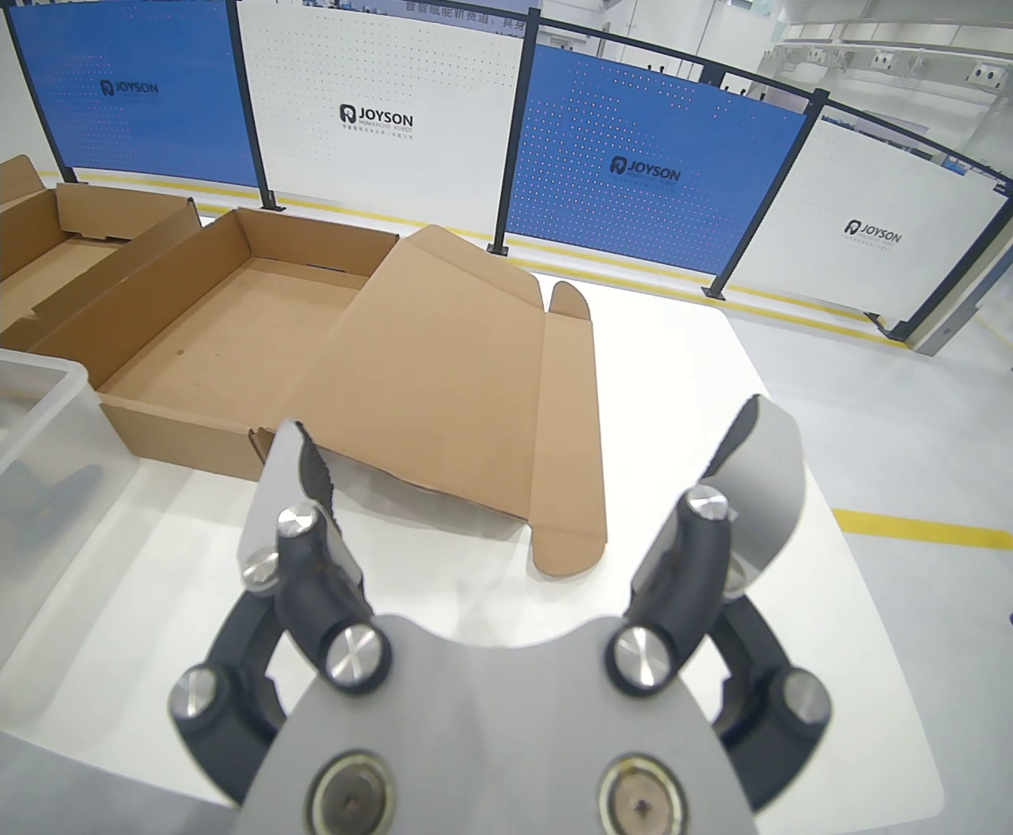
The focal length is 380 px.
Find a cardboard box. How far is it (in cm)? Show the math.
Position in the image: (423, 360)
Edges: (110, 289), (599, 431)
Apparent size = √((599 − 110)² + (431 − 289)²) = 509 px
Physical size ≈ 48.6 cm
Depth = focal length × physical size / apparent size = 380 × 48.6 / 509 = 36.3 cm
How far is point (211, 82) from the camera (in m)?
1.904
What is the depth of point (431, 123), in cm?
201.7
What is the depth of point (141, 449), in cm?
27.8
